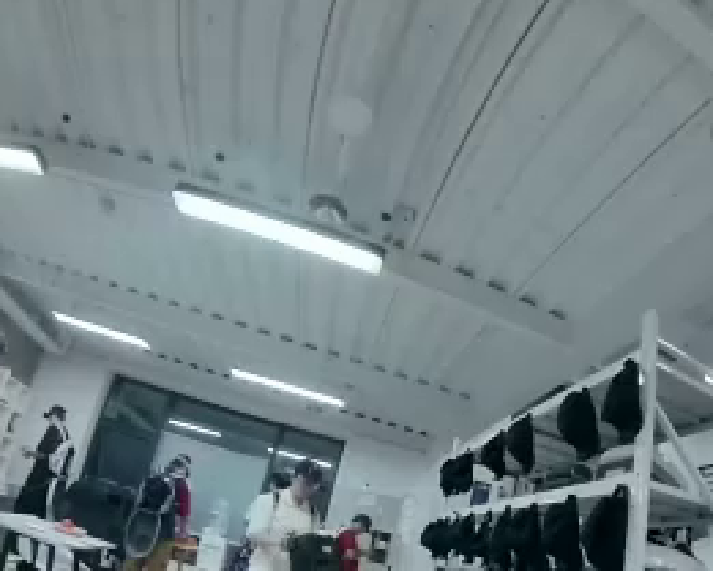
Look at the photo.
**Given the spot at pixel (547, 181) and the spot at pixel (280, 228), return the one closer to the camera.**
the spot at pixel (547, 181)

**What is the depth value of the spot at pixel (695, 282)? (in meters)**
approx. 2.08 m

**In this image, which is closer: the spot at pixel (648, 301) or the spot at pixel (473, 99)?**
the spot at pixel (473, 99)

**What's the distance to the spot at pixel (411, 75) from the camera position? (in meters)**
approx. 2.03 m

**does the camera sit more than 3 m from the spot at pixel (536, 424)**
no

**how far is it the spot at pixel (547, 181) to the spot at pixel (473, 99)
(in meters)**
approx. 0.56 m

